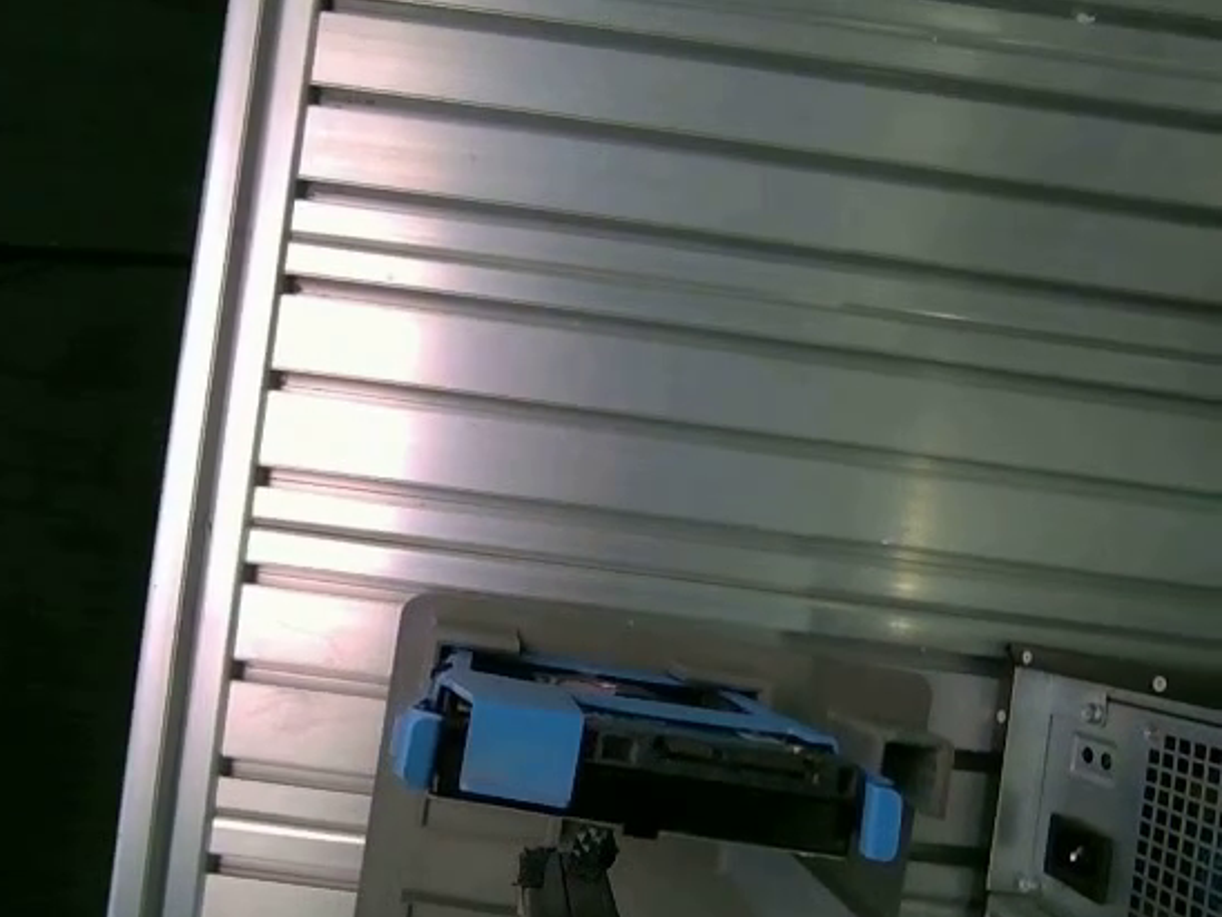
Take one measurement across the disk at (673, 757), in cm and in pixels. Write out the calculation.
Physical span ≈ 11.5 cm
Opposite edges: (399, 715), (903, 793)
Apparent span = √((903 − 399)² + (793 − 715)²) = 510 px
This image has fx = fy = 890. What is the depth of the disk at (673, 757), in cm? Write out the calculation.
Depth = focal length × physical span / apparent span = 890 × 11.5 / 510 = 20.1 cm
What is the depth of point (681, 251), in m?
0.361
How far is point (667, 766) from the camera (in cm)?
20.5
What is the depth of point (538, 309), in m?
0.360
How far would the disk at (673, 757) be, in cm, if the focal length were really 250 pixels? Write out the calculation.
Depth = focal length × physical span / apparent span = 250 × 11.5 / 510 = 5.6 cm
